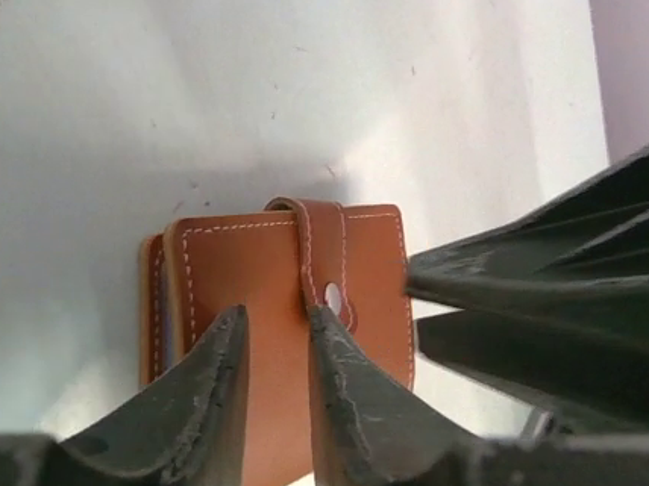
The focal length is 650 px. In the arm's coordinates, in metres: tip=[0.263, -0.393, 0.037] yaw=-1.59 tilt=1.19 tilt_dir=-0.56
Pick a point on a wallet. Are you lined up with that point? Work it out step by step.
Wallet: at (291, 258)
Going straight down, the gripper lands at: (277, 319)
Error right in the picture ≈ 0.020 m
Error up in the picture ≈ 0.014 m
Picture right, in the arm's axes = (cos(yaw), sin(yaw)) = (cos(-1.59), sin(-1.59)) = (-0.019, -1.000)
Picture up, in the arm's axes = (-sin(yaw), cos(yaw)) = (1.000, -0.019)
Move = error right * picture right + error up * picture up = 0.020 * (-0.019, -1.000) + 0.014 * (1.000, -0.019) = (0.014, -0.020) m
New position = tip + move = (0.263, -0.393) + (0.014, -0.020) = (0.277, -0.413) m
Distance to move = sqrt(0.014^2 + (-0.020)^2) = 0.024 m
Lined up (within 0.02 m)? 0.024 >= 0.02, so no
